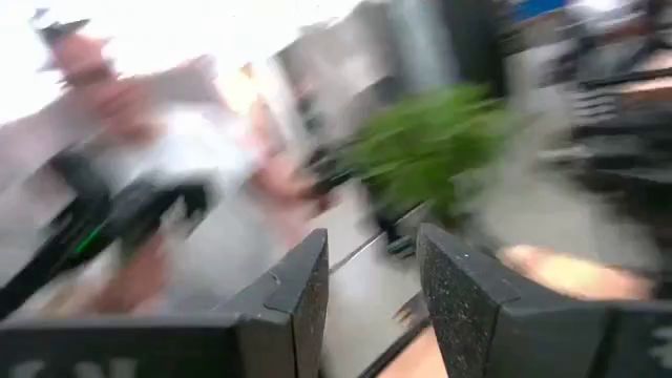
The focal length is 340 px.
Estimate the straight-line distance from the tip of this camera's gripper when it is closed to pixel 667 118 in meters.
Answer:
0.378

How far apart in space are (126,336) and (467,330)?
63mm

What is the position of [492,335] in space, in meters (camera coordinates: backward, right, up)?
(-0.062, 0.029, -0.027)

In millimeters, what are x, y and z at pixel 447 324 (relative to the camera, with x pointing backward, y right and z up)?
(-80, 27, -32)

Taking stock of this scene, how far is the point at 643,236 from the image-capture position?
27.4 centimetres

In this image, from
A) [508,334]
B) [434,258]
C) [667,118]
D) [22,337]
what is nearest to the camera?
[22,337]

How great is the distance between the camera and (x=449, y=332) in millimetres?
79

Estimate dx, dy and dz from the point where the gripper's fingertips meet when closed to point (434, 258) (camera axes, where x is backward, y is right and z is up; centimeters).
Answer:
(2.1, 1.5, 0.1)

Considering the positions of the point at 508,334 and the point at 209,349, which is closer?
the point at 209,349

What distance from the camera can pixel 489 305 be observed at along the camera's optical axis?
2.47 inches

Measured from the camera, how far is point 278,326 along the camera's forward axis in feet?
0.169

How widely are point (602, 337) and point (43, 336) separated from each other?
62 mm

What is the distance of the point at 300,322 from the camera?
0.065 m

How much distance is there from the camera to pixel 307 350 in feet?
0.238

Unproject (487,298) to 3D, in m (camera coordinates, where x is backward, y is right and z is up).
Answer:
(-0.064, 0.029, -0.021)

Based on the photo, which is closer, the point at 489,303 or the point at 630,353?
the point at 630,353

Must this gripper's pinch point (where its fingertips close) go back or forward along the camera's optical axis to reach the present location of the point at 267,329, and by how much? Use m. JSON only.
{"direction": "back", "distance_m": 0.064}

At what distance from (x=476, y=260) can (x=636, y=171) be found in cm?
29.5

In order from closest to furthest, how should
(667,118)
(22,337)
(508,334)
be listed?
(22,337) < (508,334) < (667,118)

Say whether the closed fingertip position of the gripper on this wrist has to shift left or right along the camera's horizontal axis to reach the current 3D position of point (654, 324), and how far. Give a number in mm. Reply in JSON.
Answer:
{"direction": "right", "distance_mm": 23}

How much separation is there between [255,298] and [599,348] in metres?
0.051

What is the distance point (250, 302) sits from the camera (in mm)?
61

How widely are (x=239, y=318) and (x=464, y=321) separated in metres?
0.054

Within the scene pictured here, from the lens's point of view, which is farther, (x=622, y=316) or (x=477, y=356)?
(x=477, y=356)

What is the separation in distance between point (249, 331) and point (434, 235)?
0.229ft

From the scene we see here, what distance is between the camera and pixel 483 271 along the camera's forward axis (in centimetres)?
7.5

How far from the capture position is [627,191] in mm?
268
